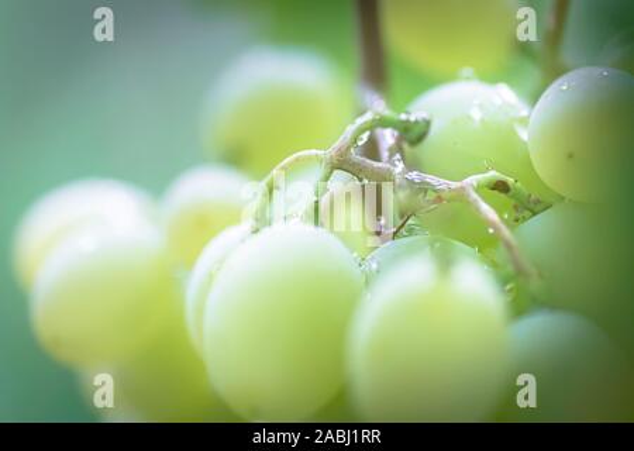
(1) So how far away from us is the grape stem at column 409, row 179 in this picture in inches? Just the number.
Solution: 5.1
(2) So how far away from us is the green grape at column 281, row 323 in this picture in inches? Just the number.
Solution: 4.7
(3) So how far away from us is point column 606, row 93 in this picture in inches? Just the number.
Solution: 5.1
